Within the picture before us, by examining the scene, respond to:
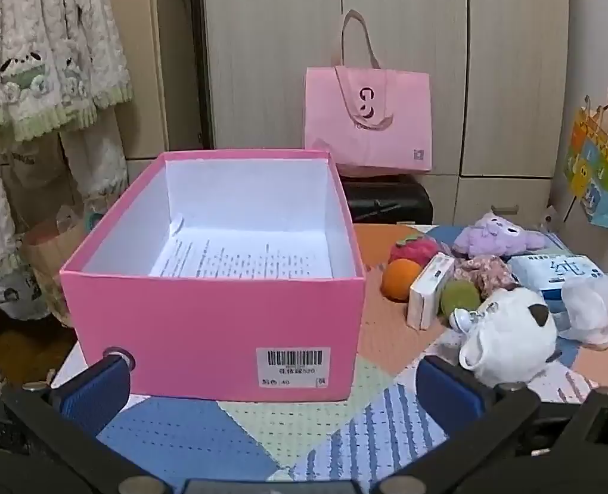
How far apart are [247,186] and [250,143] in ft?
2.23

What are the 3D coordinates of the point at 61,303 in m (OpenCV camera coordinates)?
(-0.651, 0.151, 1.067)

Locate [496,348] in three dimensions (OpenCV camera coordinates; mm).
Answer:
(143, 74, 301)

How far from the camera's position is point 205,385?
1.001ft

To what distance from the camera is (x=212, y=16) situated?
3.305 ft

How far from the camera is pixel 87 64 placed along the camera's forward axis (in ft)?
3.21

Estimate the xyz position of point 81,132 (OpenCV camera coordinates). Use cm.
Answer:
(-61.9, -32.6, 110.8)

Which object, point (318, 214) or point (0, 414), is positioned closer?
point (0, 414)

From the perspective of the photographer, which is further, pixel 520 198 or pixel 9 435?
pixel 520 198

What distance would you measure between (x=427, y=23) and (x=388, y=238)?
2.543 feet

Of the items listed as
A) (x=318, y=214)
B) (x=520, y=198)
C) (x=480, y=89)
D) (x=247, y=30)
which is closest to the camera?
(x=318, y=214)

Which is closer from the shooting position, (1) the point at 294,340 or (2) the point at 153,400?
(1) the point at 294,340

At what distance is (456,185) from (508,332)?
102.4cm

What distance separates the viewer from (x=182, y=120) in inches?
52.05

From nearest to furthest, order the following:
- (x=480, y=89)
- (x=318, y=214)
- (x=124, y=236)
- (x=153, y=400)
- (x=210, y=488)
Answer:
(x=210, y=488), (x=153, y=400), (x=124, y=236), (x=318, y=214), (x=480, y=89)

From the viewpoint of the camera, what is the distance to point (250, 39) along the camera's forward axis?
103.9 centimetres

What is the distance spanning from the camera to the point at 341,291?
0.876 feet

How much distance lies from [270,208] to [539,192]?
1.09 m

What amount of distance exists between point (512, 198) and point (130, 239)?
1.21 metres

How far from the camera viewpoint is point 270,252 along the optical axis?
511mm

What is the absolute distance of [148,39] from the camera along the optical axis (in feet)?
3.66

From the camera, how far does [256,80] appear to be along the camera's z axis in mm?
1091

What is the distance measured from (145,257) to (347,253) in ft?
0.75
